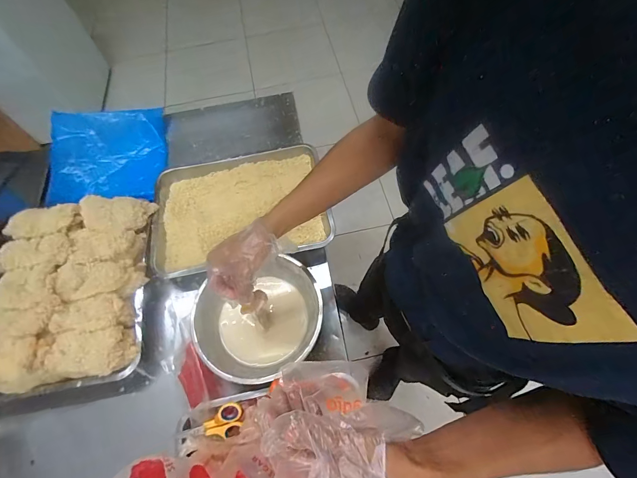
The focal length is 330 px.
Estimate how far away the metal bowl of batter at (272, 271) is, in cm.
61.5
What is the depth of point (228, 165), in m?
0.723
